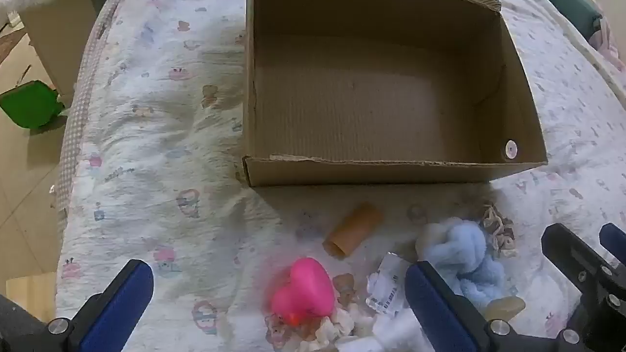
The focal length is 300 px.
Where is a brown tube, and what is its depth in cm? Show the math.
Pixel: (353, 230)
Opposite edges: (342, 219), (363, 241)
Size in the image = √((363 − 342)² + (241 − 219)²) = 30 px
Actual size ≈ 2.6 cm
Distance from the camera = focal length × actual size ÷ size in the image = 300 × 2.6 ÷ 30 = 26.0 cm
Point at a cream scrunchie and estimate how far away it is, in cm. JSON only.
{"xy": [322, 339], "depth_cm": 17.0}
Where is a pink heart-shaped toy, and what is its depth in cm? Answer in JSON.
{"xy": [307, 293], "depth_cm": 18.2}
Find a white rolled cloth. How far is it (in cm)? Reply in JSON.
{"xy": [375, 349], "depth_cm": 15.6}
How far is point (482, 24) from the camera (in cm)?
25.5
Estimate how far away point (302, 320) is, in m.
0.188
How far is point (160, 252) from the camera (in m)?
0.223
